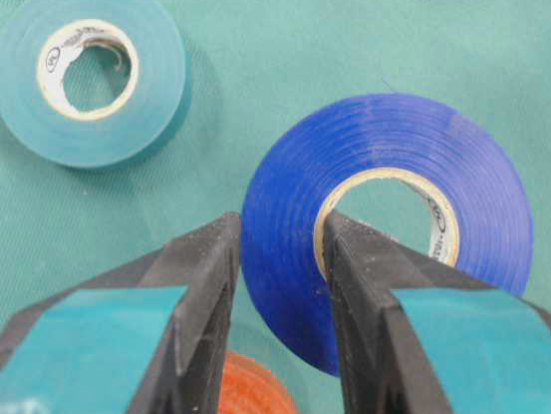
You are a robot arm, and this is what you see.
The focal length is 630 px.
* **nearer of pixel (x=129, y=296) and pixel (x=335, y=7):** pixel (x=129, y=296)
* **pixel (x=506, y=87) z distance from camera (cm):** 24.3
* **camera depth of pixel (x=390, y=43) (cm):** 24.5
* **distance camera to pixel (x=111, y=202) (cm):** 24.3
